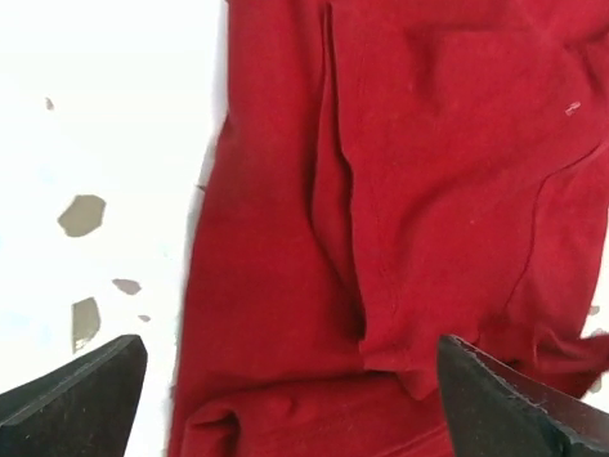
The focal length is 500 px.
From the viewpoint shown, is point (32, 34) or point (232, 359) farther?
point (232, 359)

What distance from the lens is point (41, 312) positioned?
0.195 metres

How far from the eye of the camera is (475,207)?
0.264 metres

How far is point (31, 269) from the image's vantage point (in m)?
0.191

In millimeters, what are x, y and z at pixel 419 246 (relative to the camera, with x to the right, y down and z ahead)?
(57, 9, 246)

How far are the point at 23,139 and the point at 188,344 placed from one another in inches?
4.02

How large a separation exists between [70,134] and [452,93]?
174mm

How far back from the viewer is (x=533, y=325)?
0.292 meters

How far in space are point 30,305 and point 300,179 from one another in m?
0.120

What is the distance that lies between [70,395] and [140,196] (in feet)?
0.380

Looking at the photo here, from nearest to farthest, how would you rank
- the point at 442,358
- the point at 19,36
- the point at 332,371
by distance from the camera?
the point at 442,358
the point at 19,36
the point at 332,371

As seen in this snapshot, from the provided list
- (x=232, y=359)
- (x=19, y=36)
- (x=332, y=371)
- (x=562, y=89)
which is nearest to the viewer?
(x=19, y=36)

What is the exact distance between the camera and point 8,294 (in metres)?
0.189

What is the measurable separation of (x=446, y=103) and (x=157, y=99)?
13.6 centimetres

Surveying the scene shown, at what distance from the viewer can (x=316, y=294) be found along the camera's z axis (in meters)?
0.236

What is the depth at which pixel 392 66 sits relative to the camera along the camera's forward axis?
0.760 feet

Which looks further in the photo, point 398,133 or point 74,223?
point 398,133

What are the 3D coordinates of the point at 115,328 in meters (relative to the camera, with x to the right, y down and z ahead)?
(-0.079, 0.042, 0.207)

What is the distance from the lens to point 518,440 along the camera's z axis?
0.087 m

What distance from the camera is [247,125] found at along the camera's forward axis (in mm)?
212

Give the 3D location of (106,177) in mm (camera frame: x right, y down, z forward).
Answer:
(-77, -20, 199)

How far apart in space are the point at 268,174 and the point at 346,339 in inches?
3.53

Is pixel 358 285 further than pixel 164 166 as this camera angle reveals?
Yes
